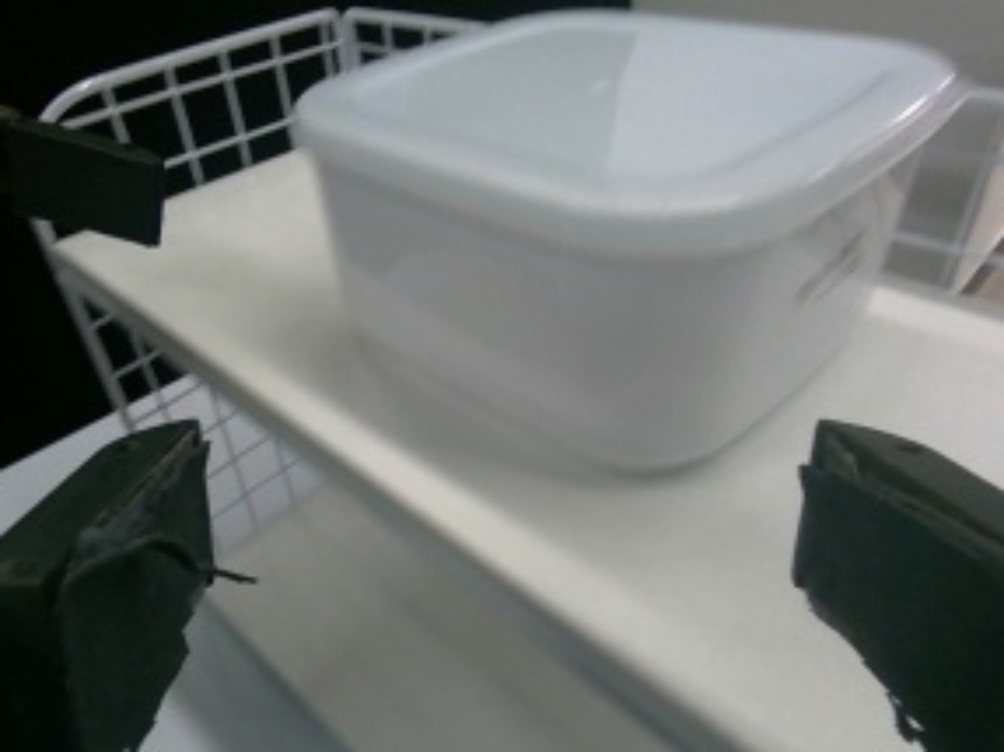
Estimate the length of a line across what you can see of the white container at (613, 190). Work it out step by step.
Real size ≈ 12.7 cm
Edges: (326, 208), (879, 266)
Size in pixels = √((879 − 326)² + (266 − 208)²) = 556 px
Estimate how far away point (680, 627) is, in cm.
13.2
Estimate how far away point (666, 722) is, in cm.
12.7
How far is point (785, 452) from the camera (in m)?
0.163
